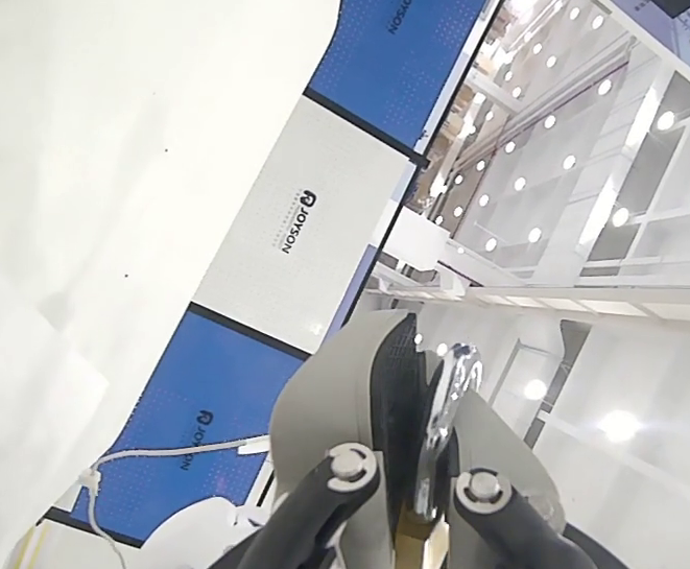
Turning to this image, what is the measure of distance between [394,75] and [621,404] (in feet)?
23.209

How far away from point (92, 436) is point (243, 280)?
2.788 m

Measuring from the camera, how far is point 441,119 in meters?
3.232

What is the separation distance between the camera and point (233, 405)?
3.236 meters

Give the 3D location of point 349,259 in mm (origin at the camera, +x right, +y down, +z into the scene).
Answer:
(32, -154, 3249)

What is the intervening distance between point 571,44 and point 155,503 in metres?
11.561

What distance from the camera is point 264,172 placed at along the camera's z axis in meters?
3.212

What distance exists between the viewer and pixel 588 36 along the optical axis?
10.231 metres

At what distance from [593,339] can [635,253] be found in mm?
1733

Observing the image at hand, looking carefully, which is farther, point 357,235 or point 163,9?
point 357,235

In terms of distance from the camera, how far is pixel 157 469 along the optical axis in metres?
3.205

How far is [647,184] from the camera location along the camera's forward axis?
347.73 inches

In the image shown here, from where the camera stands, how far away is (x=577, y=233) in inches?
362.29

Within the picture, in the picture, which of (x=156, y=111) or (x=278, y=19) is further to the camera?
(x=278, y=19)

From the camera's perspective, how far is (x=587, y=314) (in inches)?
355.69

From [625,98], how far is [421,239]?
4.734 meters

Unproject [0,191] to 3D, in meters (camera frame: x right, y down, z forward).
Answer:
(-0.112, -0.030, 0.184)

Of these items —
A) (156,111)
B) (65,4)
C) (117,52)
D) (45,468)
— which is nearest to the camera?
(65,4)

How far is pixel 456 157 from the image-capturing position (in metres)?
12.308

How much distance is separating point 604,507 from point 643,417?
1.623 m

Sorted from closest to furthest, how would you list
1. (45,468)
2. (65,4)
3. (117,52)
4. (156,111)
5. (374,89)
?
(65,4), (117,52), (156,111), (45,468), (374,89)

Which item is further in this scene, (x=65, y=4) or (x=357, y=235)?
(x=357, y=235)

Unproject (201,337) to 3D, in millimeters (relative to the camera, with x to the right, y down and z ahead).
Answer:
(-874, 334, 3229)
